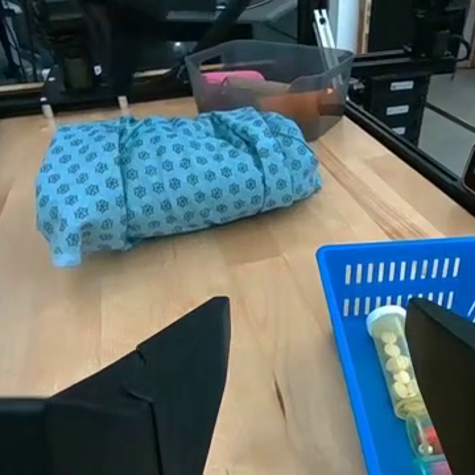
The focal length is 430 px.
In the picture, is moving to the cloth at (153, 177) from the centre a move away from or towards the right edge?
Away from.
To slide the small blue slatted plastic basket at (454, 271) away from the centre of the photo, which side of it should I push, left or right?
Left.
